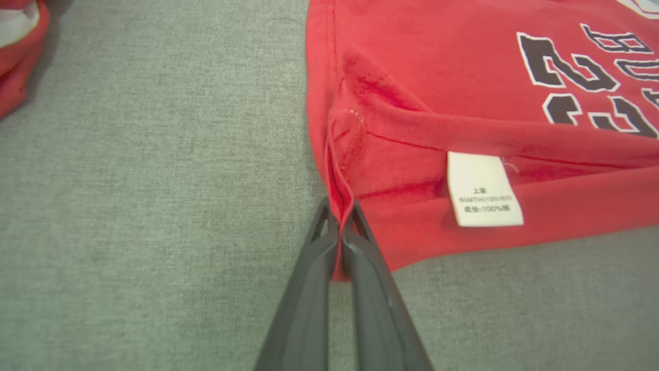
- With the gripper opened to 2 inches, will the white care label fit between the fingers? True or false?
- True.
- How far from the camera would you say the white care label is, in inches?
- The white care label lies at roughly 4.3 inches from the camera.
